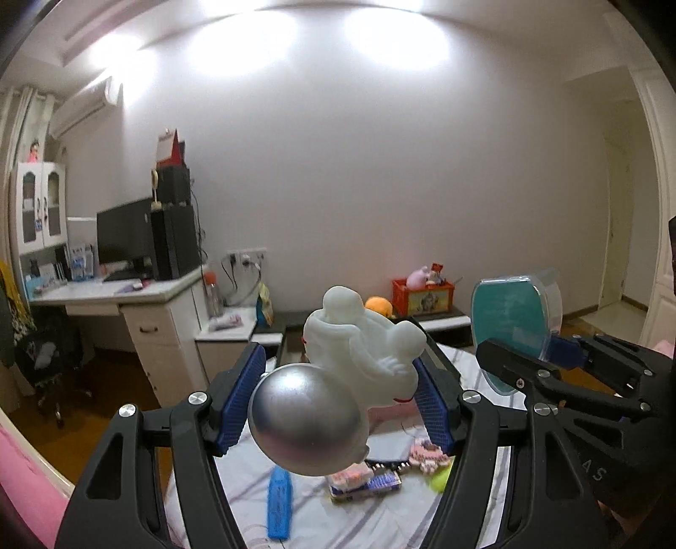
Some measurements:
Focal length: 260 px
Quick one: the spot at pixel (443, 238) nearer the lens than the spot at pixel (512, 286)? Answer: No
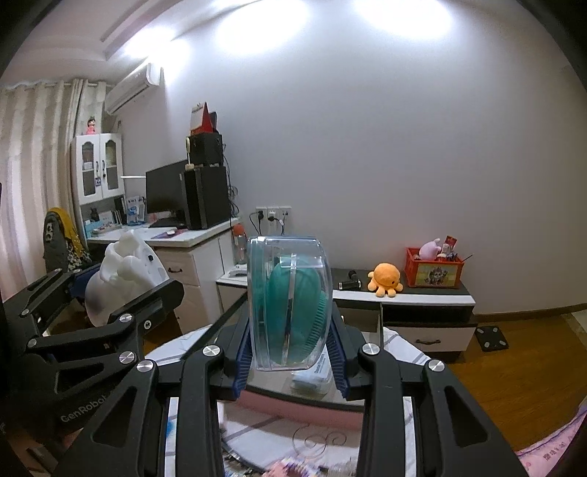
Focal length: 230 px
Quick one: the spot at pixel (167, 178) nearer the lens than the spot at pixel (462, 189)? Answer: No
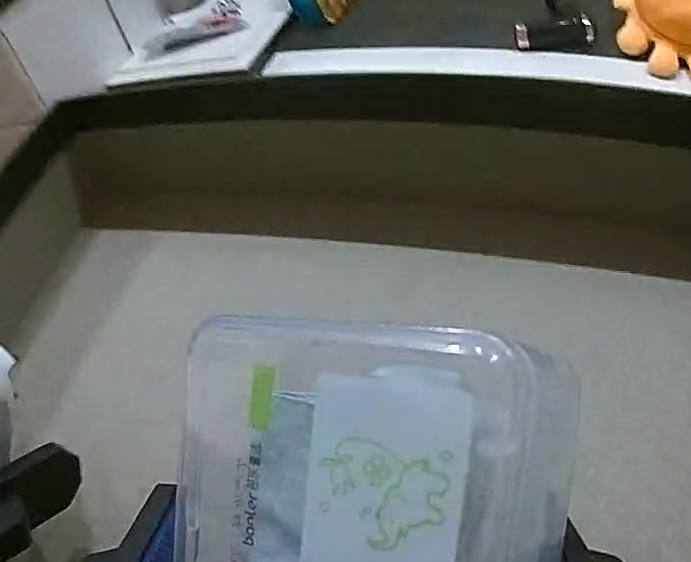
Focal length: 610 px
Quick one: the spot at pixel (126, 239) nearer the lens than the spot at pixel (76, 85)? Answer: Yes
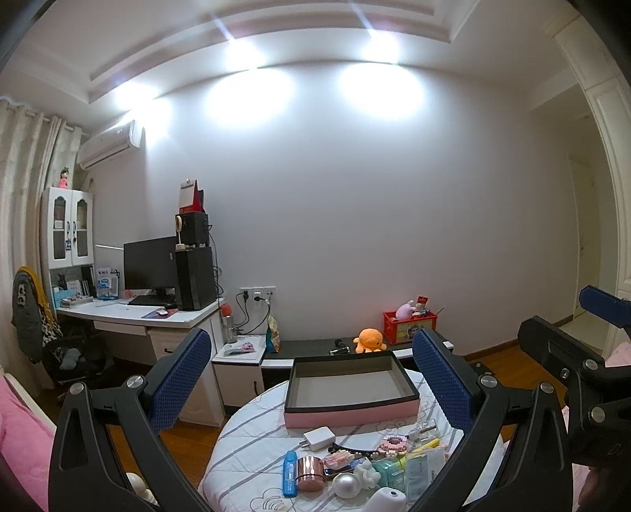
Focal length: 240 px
Quick one: the spot at pixel (122, 271) nearer the lens than the spot at pixel (164, 76)? Answer: No
